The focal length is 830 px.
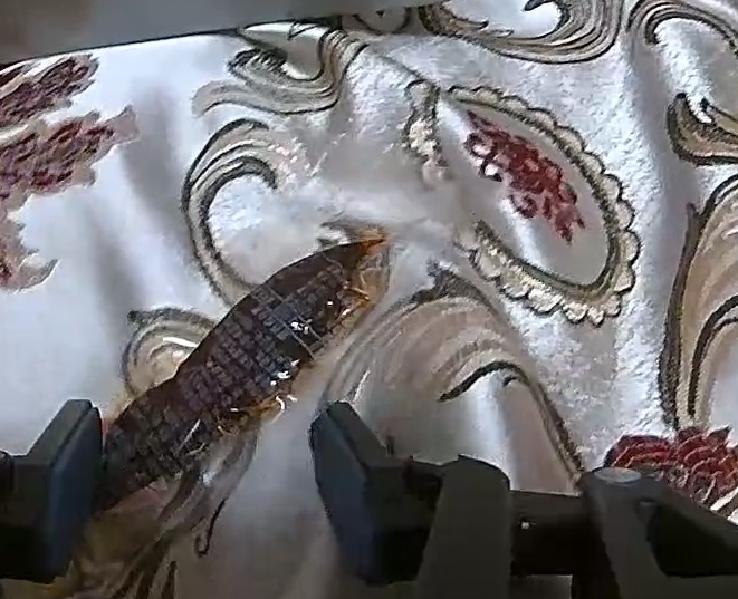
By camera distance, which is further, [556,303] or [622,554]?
[556,303]

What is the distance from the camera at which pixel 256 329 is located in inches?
7.05

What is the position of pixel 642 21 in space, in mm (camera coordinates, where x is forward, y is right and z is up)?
(237, 86, 82)

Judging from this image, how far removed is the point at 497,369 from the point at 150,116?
4.67 inches

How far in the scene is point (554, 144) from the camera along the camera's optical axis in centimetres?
22.3

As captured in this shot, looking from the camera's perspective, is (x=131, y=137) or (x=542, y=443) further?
(x=131, y=137)

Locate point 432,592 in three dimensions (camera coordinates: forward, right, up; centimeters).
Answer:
(7.1, 0.6, -2.6)

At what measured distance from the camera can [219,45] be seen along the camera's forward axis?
24.5 centimetres

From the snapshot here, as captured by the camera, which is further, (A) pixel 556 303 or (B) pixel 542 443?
(A) pixel 556 303

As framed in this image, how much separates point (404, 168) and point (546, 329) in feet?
0.178

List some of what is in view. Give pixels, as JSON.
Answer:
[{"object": "dark clear-wrapped strip", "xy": [256, 348]}]

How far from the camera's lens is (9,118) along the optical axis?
0.698ft

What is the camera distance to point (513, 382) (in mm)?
172

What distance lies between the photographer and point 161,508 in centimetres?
15.9

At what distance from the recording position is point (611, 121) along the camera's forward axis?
232 millimetres

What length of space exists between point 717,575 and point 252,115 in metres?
0.179

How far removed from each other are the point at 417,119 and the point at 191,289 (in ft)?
0.235

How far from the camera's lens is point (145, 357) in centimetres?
18.1
